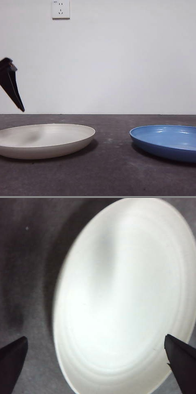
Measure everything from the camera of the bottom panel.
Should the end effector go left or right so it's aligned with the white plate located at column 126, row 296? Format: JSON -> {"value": "right"}
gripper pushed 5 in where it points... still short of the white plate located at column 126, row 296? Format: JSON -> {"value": false}
